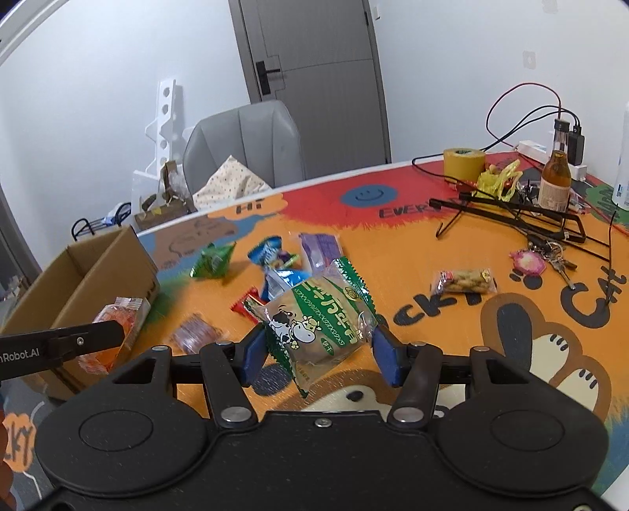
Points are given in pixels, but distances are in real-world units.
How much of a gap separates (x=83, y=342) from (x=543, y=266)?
16.51 inches

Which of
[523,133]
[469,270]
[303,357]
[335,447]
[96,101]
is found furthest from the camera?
[96,101]

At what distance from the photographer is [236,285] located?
13.46 inches

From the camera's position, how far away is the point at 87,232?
1.86 meters

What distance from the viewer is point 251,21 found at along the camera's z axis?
135.5 cm

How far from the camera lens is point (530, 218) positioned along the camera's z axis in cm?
34.3

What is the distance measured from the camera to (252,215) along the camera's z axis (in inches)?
19.60

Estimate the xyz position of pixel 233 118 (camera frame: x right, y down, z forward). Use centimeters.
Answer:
(-35.3, -55.4, 102.6)

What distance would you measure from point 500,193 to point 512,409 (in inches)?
16.50

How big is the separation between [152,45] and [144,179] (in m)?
0.94

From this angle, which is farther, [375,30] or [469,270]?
[375,30]

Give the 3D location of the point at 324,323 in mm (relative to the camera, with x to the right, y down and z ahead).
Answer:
(1, 30, 135)

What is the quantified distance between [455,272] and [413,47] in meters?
1.41

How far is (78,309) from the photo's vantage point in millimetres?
198

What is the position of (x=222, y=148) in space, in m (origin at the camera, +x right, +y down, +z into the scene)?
(-0.390, -0.428, 1.037)

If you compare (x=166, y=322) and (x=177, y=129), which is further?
(x=177, y=129)

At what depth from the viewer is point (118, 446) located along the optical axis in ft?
0.12

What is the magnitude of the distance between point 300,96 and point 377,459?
1999mm

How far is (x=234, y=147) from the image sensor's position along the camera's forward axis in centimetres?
104.6

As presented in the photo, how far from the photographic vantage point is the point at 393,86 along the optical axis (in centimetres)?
155.3

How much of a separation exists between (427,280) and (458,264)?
0.150 ft

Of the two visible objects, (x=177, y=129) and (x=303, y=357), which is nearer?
(x=303, y=357)

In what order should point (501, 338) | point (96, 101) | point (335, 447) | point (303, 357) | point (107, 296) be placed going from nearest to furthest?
1. point (335, 447)
2. point (303, 357)
3. point (501, 338)
4. point (107, 296)
5. point (96, 101)
